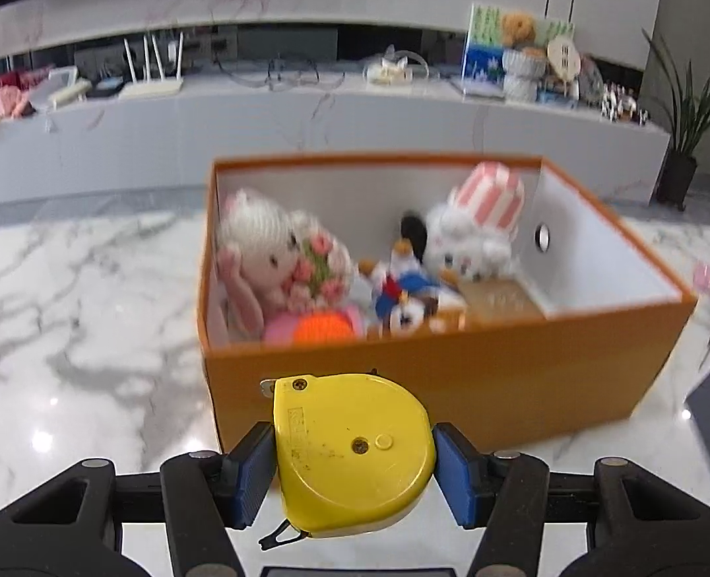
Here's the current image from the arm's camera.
From this vantage point, how far off is the spot @ [408, 288]? Round it.
Answer: Approx. 34 centimetres.
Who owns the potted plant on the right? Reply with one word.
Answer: Unknown
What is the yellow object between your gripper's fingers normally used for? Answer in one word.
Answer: Measuring
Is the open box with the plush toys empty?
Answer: No, there are several soft toys inside it.
Which sits in front relative to the camera, the open orange box @ [441, 377] or the yellow tape measure @ [352, 457]?
Answer: The yellow tape measure.
